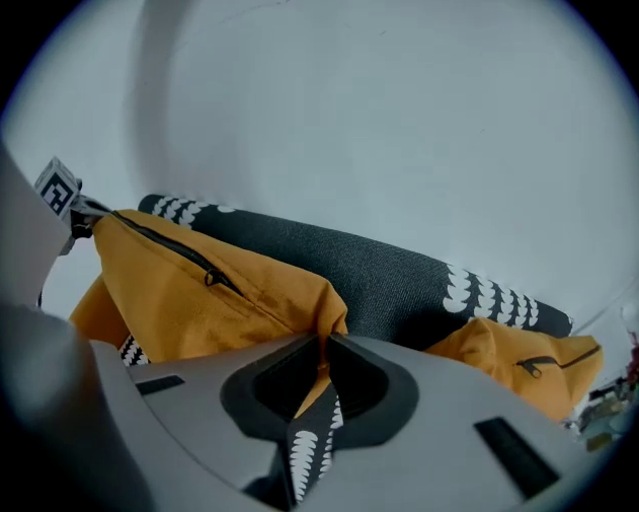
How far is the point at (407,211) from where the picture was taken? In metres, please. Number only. 0.164
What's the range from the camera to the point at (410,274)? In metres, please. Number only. 0.180
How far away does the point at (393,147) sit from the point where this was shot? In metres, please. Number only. 0.126
